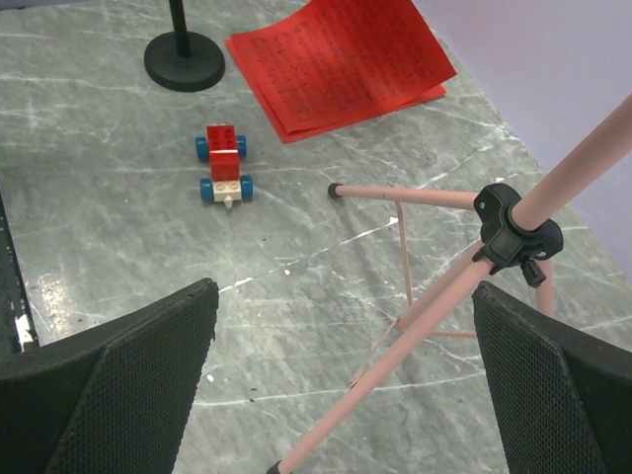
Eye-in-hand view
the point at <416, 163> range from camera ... 24.4 inches.
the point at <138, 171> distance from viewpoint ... 21.7 inches.
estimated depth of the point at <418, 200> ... 14.4 inches.
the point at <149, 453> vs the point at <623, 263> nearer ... The point at <149, 453>.
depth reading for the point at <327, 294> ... 20.1 inches.
